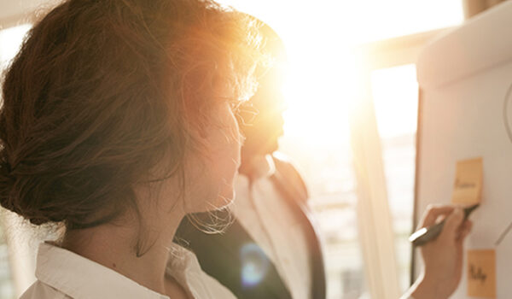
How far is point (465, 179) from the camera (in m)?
1.008
